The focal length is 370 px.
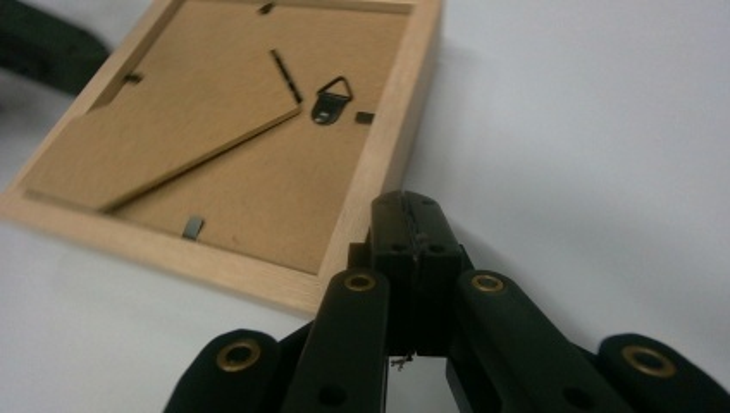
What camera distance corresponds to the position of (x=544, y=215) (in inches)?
5.53

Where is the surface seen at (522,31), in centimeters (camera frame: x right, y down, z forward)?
(7.7, -8.5, 18.0)

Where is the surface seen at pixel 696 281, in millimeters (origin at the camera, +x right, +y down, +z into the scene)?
(112, 25, 125)

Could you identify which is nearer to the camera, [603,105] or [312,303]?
[312,303]

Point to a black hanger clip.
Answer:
[333, 98]

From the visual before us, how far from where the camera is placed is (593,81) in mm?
164

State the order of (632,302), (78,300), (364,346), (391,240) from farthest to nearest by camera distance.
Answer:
(78,300), (632,302), (391,240), (364,346)

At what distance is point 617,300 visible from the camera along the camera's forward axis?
0.411ft

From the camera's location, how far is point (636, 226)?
0.443ft

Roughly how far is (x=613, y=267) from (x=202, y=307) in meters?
0.149

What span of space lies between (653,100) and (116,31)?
276mm

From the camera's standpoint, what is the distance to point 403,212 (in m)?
0.091

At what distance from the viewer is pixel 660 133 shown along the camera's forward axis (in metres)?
0.150

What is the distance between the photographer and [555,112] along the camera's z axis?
6.27 inches

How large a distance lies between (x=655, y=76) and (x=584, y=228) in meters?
0.083

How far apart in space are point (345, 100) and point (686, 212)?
0.137 meters

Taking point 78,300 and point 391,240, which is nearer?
point 391,240

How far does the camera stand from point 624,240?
13.3 centimetres
